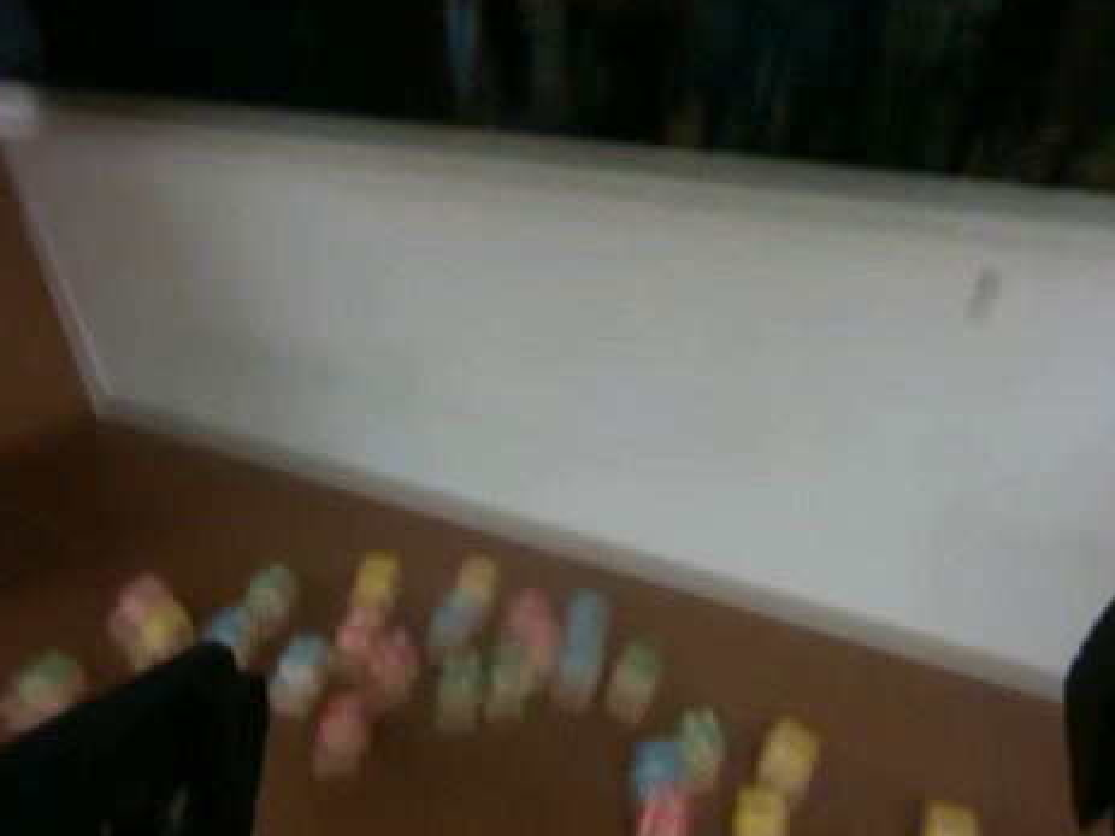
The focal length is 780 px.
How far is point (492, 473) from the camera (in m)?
0.83
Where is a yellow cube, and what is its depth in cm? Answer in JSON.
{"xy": [757, 798], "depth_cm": 53.2}
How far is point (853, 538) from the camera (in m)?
0.69
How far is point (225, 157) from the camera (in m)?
0.78
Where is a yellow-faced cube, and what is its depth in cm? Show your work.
Position in the image: (788, 757)
Edge pixels: (775, 786), (804, 727)
Apparent size = sqrt((804 - 775)^2 + (786 - 727)^2) = 66 px
Physical size ≈ 4.6 cm
Depth = focal length * physical size / apparent size = 780 * 4.6 / 66 = 54.4 cm
